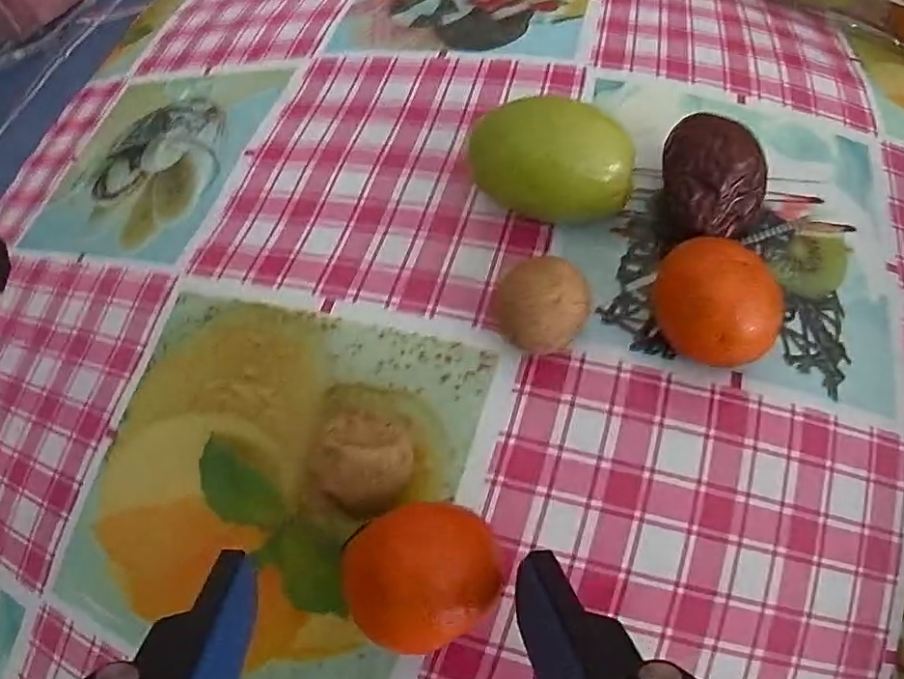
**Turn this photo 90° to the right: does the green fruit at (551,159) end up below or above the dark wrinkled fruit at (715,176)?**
above

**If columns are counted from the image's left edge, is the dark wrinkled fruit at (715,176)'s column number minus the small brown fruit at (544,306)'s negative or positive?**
positive

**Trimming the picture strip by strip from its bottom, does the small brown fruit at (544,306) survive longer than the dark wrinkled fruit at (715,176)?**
no

